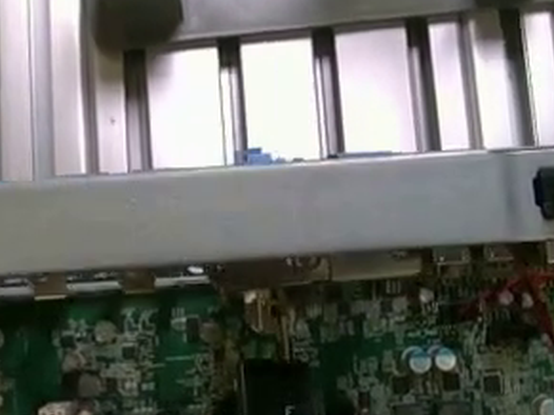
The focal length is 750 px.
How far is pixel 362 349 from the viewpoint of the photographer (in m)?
0.282

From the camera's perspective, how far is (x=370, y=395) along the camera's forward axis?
0.280 meters

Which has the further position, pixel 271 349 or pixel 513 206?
pixel 271 349

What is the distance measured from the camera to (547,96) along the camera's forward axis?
1.046 feet

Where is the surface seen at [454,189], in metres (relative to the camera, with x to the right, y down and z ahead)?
(0.031, -0.003, 0.134)

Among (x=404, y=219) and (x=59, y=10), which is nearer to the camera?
(x=404, y=219)

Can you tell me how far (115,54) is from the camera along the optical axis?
30.6 centimetres

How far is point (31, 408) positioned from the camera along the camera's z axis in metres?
0.270

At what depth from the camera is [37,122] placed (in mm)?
299

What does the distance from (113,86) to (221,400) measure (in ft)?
0.435

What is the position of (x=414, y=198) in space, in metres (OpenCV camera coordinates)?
(0.024, -0.002, 0.134)

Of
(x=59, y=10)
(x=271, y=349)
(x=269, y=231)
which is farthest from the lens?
(x=59, y=10)

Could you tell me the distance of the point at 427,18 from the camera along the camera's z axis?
1.044 feet

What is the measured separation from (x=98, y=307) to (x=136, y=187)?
0.522ft

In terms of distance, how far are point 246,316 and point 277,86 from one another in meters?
0.096

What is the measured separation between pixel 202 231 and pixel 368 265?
0.054 metres

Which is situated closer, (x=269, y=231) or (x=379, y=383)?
(x=269, y=231)

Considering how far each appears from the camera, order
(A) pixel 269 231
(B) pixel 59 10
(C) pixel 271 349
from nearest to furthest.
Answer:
(A) pixel 269 231 → (C) pixel 271 349 → (B) pixel 59 10

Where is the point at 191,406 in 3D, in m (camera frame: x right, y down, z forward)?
(-0.032, 0.073, 0.275)

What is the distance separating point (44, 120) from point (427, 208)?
0.209 meters

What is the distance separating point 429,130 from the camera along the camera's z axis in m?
0.313

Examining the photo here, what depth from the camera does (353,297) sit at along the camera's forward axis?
284mm

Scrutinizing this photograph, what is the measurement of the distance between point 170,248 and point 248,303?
0.153 meters
